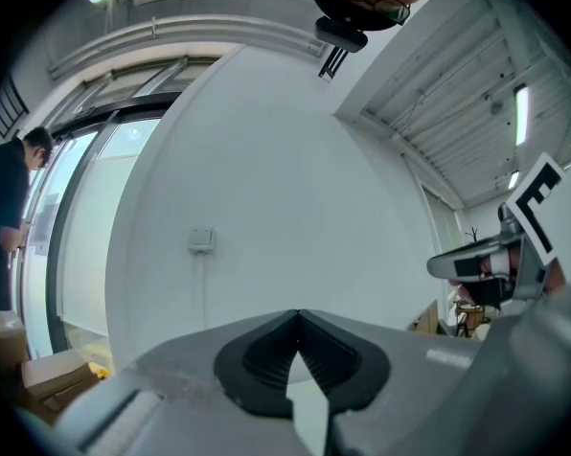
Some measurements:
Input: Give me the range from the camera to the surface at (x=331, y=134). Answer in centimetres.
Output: 91.9 centimetres.
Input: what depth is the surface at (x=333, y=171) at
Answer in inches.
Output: 31.1 inches.
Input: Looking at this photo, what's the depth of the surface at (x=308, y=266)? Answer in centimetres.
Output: 56.0 centimetres.
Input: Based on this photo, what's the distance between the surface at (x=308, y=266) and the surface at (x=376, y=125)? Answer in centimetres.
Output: 153.1 centimetres.
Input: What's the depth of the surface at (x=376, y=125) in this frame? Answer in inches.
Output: 44.0 inches.
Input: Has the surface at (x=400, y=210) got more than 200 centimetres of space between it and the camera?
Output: No.
